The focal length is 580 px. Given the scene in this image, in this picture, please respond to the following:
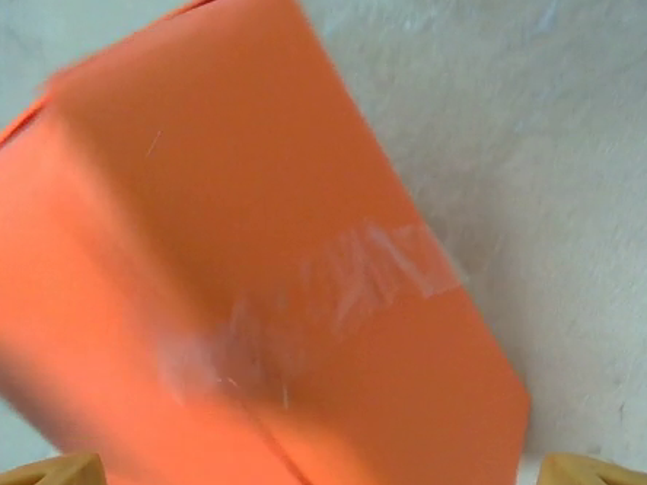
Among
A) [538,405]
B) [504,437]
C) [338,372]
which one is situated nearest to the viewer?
[338,372]

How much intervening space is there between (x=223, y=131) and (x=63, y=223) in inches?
1.21

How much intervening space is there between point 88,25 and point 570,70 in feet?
1.184

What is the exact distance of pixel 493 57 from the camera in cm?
20.0

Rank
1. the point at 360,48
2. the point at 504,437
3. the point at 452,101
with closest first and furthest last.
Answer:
the point at 504,437
the point at 452,101
the point at 360,48

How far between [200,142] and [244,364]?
39mm

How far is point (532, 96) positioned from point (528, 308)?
0.068 meters

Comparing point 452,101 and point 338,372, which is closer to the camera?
point 338,372

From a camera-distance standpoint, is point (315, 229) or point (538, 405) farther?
point (538, 405)

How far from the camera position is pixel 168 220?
0.090 m

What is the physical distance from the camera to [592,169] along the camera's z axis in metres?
0.175

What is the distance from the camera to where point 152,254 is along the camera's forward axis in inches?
3.51

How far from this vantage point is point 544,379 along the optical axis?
18.0 centimetres

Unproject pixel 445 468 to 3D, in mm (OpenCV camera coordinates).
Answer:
(28, 52, 130)

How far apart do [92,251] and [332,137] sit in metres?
0.054

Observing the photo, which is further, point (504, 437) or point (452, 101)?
point (452, 101)

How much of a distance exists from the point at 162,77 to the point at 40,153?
0.074 feet

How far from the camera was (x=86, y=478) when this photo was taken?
0.282ft

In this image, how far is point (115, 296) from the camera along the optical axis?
0.325 ft

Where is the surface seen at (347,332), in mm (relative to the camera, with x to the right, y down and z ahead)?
(5, 18, 114)

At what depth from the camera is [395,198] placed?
13.4cm

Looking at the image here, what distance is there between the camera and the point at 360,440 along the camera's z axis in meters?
0.111

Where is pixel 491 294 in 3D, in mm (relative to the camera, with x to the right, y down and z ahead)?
(57, 18, 194)
